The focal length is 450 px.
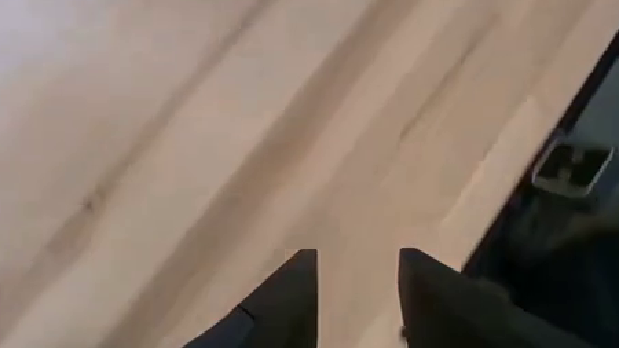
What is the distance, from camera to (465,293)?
76 mm

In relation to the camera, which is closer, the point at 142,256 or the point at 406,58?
the point at 142,256

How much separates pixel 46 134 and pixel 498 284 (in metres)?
0.323

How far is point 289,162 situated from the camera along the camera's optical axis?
24.3 cm

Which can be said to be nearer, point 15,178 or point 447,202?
point 15,178

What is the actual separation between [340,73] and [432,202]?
112 mm

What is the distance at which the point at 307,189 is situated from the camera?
25.1 cm

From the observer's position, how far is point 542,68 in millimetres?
332

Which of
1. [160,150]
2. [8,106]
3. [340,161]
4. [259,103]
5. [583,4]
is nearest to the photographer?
[8,106]

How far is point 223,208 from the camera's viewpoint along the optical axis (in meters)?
0.228

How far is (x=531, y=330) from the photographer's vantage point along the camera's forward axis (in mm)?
64

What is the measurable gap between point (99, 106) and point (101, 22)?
0.114 ft

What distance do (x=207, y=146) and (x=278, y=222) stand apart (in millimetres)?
58

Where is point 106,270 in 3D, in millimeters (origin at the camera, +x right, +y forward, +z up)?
(-95, 206, -45)

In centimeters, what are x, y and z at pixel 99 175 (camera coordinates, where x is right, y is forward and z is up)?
(-9.3, 19.8, -0.1)

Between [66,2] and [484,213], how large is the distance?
0.288m

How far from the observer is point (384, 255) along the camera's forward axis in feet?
0.940

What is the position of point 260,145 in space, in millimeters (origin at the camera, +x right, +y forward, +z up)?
(-25, 233, 15)

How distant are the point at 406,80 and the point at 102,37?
0.550 ft

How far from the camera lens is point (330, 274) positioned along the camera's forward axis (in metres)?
0.268

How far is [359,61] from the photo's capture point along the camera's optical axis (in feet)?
0.832

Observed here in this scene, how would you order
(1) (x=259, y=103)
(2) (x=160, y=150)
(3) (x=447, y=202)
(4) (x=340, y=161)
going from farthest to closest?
1. (3) (x=447, y=202)
2. (4) (x=340, y=161)
3. (1) (x=259, y=103)
4. (2) (x=160, y=150)

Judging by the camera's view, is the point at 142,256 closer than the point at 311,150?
Yes
